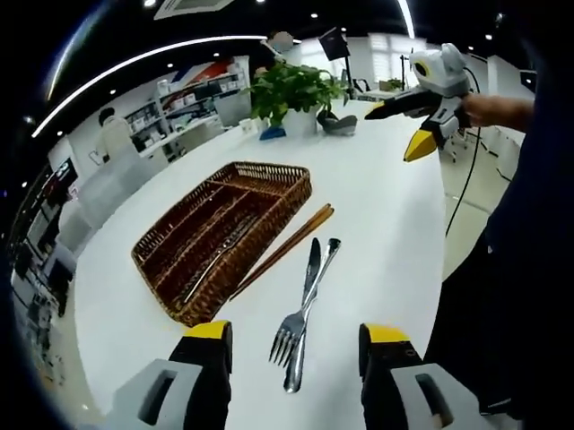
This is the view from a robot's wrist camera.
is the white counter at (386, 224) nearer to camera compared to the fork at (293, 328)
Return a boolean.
False
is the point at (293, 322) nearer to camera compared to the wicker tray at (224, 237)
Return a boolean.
True
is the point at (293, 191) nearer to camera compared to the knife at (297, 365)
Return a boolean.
False
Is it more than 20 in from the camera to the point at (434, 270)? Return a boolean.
False
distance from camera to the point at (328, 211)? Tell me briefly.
The point at (328, 211) is at a depth of 0.341 m.
